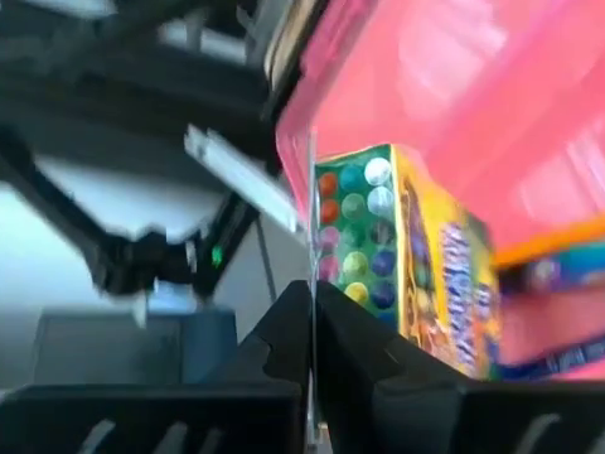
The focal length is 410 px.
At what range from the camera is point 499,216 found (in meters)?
0.205

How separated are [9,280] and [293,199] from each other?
2194mm

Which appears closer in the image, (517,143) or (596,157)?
(596,157)

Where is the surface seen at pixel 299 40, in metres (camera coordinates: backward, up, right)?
(-0.389, 0.177, -0.004)

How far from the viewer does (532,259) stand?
0.185 m

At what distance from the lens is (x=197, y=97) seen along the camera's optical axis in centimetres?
36.9

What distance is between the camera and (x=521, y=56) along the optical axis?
20.7 cm

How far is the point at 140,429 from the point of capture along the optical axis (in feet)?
0.114

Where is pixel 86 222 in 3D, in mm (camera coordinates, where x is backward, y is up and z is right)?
(-528, 6, -290)

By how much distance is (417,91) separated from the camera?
10.49 inches

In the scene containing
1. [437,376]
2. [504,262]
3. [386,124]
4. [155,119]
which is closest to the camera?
[437,376]

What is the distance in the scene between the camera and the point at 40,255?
2039 millimetres

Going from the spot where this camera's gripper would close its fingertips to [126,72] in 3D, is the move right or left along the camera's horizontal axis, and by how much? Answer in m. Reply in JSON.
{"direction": "left", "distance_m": 0.153}

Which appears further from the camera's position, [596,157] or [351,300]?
[596,157]

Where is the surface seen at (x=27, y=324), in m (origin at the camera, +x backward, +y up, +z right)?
(-1.990, -0.502, -1.415)

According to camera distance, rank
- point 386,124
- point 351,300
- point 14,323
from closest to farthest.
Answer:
point 351,300
point 386,124
point 14,323

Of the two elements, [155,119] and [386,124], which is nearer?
[386,124]

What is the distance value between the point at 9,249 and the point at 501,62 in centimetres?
239.5

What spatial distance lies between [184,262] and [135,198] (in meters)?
2.321

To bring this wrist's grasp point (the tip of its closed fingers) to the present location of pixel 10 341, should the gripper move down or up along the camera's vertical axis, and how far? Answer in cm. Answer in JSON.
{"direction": "down", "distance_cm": 55.9}

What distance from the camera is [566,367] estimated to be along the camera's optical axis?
0.551 ft

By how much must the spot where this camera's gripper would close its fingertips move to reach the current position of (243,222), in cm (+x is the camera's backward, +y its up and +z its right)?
(-38.9, 2.4, -7.5)

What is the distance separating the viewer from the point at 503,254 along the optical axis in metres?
0.198

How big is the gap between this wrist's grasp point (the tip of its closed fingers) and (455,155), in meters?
0.160

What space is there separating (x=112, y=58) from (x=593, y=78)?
0.332 metres

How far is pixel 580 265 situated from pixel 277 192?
255mm

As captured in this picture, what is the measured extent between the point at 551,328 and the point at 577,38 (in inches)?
4.95
